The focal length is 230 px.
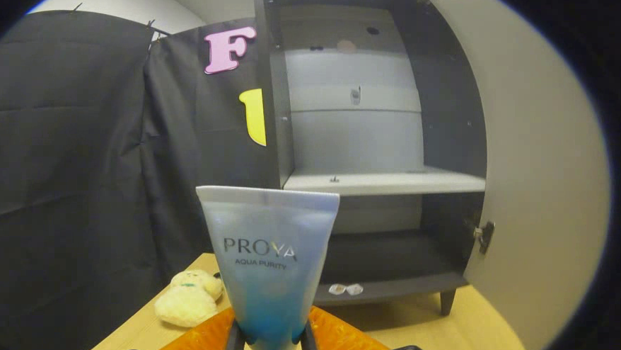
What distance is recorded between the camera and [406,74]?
1.826ft

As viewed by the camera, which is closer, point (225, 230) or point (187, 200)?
point (225, 230)

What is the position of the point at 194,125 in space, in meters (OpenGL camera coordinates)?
(-0.463, 0.252, -0.855)

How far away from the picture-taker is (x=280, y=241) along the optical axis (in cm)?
7.5

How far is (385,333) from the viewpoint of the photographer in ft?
1.029

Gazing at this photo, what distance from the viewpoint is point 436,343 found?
10.00 inches

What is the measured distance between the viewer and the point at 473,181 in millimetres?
315

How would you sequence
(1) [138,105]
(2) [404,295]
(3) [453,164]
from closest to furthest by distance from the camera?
1. (2) [404,295]
2. (3) [453,164]
3. (1) [138,105]

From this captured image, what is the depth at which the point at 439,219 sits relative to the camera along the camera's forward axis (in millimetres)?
462

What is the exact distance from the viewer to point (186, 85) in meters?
0.851

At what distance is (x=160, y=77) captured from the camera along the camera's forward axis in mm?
806

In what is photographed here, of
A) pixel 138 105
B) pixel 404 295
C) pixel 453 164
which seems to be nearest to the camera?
pixel 404 295

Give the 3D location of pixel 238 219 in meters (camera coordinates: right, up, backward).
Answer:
(-0.024, -0.017, -0.073)

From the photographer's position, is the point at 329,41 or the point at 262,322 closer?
the point at 262,322

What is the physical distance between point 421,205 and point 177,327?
66.0 centimetres

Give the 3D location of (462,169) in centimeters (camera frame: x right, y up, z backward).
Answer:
(31.3, 2.5, -40.1)

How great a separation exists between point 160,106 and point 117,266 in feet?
2.446

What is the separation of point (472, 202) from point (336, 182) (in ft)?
0.857

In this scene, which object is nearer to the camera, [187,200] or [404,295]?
[404,295]

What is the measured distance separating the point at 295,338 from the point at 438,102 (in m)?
0.573

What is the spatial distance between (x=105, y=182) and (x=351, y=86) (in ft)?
2.849

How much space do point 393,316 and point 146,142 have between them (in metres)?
1.034

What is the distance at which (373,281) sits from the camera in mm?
334
